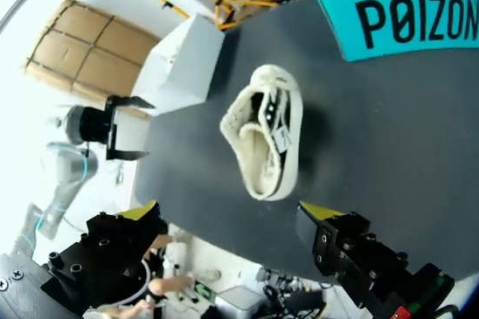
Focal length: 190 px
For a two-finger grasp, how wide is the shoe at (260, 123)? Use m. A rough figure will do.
About 0.13 metres.

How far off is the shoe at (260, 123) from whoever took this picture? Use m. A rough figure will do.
About 0.25 metres.

